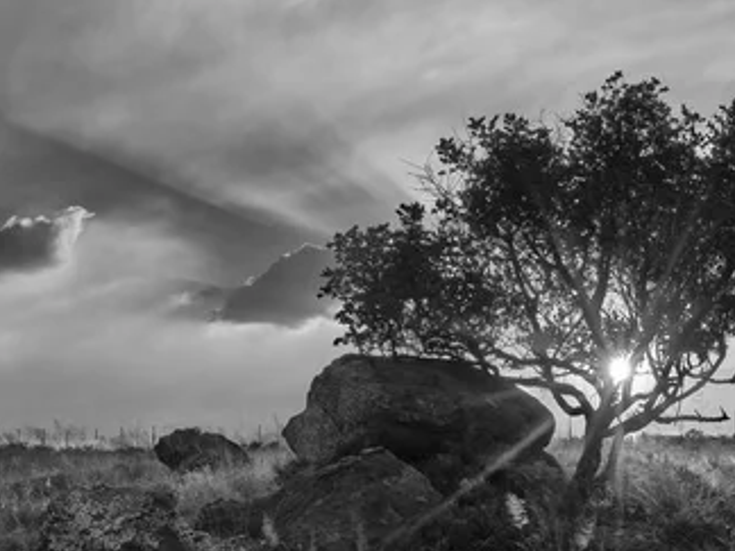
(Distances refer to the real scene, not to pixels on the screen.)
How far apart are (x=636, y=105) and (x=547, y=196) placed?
7.71 ft

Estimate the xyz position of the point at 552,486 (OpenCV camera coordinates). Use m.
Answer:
(3.24, 3.70, 19.46)

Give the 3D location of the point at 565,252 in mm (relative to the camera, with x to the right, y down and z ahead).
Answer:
(3859, -441, 21591)

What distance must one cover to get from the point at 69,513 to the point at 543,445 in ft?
41.8

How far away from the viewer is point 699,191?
2060cm

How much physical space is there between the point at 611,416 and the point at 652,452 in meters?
8.55

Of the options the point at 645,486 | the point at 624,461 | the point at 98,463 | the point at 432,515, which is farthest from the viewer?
the point at 98,463

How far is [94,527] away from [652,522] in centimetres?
961

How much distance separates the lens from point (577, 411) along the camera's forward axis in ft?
72.8

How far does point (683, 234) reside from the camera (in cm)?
2083

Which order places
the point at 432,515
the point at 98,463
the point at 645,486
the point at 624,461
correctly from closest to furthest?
the point at 432,515 → the point at 645,486 → the point at 624,461 → the point at 98,463

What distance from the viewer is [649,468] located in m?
22.9

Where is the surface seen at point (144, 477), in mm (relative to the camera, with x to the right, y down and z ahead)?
(-5674, 5128, 27828)

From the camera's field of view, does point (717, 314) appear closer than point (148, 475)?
Yes

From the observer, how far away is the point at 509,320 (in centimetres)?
2225

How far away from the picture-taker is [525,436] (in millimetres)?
21324

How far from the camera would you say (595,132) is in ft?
68.8

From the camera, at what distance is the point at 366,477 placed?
13554mm

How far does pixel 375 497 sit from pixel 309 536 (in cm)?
123

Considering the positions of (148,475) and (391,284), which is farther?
(148,475)

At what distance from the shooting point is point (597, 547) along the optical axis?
14800 millimetres

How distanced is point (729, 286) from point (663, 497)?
5287 millimetres

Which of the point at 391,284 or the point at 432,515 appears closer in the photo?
the point at 432,515
